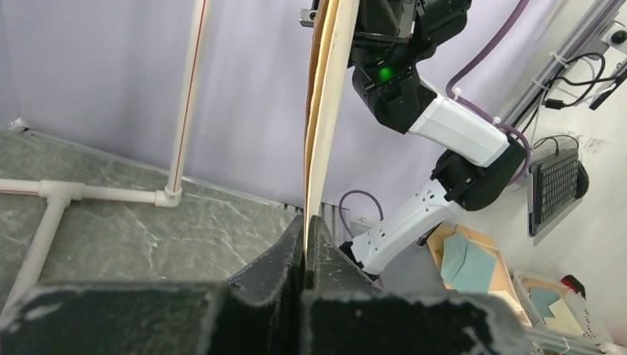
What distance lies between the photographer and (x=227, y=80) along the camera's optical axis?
0.748m

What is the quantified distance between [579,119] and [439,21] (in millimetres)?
927

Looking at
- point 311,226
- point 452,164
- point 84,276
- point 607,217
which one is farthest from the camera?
point 607,217

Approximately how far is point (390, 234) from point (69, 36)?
724 millimetres

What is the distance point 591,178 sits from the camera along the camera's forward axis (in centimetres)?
114.1

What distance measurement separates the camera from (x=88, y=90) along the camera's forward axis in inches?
30.57

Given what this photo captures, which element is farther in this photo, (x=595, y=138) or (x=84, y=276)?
(x=595, y=138)

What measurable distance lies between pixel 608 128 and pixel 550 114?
22.9 centimetres

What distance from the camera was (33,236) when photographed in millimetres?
609

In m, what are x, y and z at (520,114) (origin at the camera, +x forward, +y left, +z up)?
(0.728, -0.439, 0.132)

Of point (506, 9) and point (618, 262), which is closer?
point (506, 9)

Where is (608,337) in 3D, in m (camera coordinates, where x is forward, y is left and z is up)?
(1.346, -1.173, -0.636)

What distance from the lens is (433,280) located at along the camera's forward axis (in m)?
0.875

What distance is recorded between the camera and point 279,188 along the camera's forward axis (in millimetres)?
919

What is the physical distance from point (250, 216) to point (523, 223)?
99.1cm

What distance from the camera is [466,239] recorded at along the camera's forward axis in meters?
1.030

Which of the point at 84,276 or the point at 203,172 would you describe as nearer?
the point at 84,276

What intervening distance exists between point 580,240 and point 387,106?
1.387 metres

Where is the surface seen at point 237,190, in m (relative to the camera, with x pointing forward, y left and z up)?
(0.877, 0.185, -0.033)

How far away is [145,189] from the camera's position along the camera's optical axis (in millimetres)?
777

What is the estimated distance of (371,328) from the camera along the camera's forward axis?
0.032m

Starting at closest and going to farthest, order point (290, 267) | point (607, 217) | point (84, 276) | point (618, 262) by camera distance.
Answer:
point (290, 267)
point (84, 276)
point (607, 217)
point (618, 262)

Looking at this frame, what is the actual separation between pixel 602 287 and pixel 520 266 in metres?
0.439
